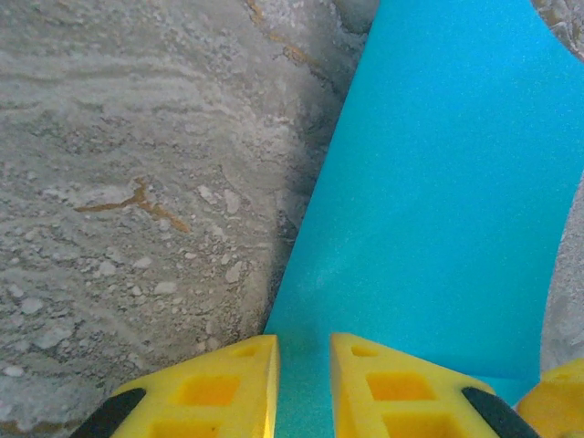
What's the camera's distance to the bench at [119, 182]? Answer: 7.2 centimetres.
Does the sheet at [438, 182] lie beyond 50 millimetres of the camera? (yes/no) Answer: Yes.
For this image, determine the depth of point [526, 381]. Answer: 13.0 centimetres.
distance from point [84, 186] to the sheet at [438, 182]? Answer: 9.0 centimetres.
